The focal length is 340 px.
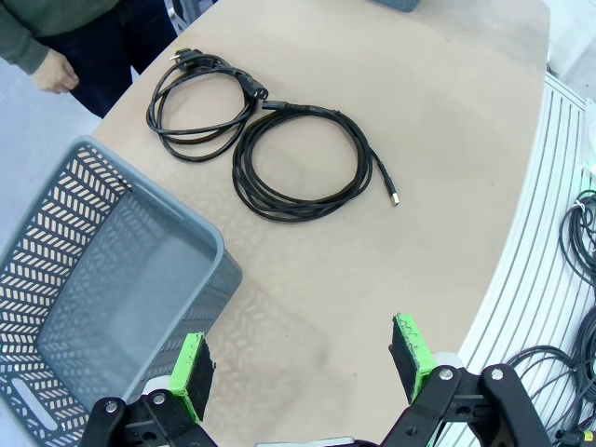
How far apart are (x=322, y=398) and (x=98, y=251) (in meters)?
0.336

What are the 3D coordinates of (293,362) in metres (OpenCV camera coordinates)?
(-0.004, 0.148, 0.350)

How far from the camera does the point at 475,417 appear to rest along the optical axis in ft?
0.267

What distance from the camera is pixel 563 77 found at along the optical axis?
128.8 centimetres

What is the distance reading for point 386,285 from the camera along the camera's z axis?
0.369m

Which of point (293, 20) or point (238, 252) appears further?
point (293, 20)

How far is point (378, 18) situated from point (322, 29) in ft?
0.338

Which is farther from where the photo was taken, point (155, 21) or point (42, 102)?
point (42, 102)

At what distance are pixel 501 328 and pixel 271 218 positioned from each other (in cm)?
42.5

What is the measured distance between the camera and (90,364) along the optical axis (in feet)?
1.153

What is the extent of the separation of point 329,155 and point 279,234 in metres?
0.117

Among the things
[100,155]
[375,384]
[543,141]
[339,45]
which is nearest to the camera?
[100,155]

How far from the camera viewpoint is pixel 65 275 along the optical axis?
14.79 inches

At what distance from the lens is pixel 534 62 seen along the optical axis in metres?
0.454

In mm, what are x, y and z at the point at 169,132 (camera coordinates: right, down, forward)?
(-171, -127, 415)

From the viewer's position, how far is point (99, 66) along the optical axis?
0.635m

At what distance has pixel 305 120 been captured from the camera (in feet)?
1.412
